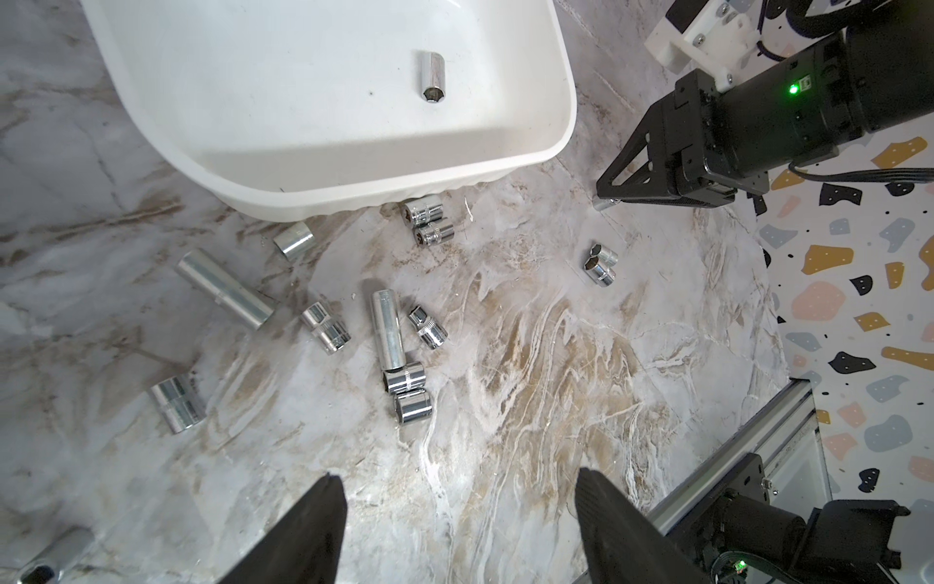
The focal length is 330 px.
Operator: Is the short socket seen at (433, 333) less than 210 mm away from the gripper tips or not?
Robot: Yes
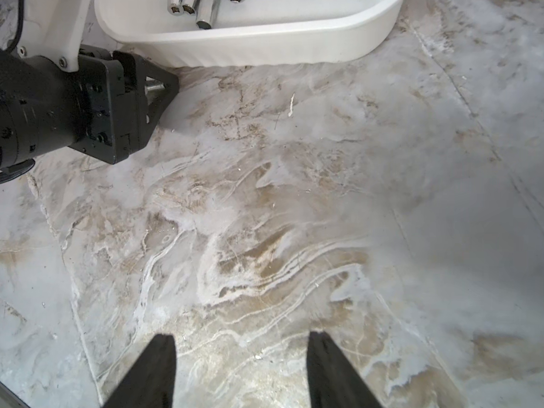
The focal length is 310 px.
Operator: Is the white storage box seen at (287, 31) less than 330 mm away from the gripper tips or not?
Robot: Yes
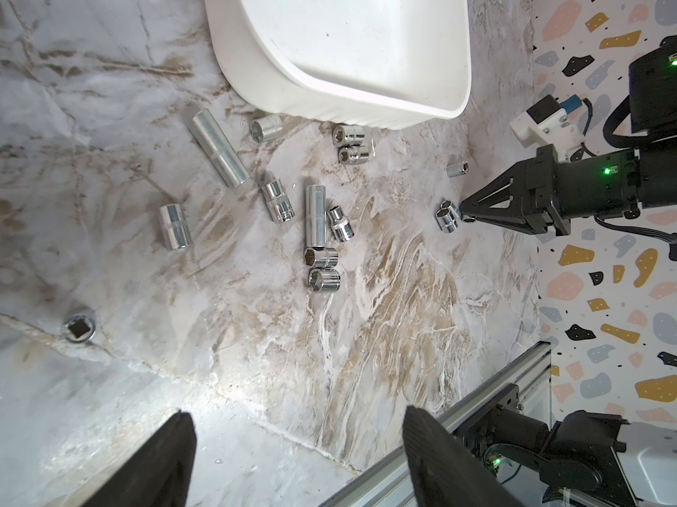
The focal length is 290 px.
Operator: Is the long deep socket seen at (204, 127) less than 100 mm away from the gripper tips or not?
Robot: No
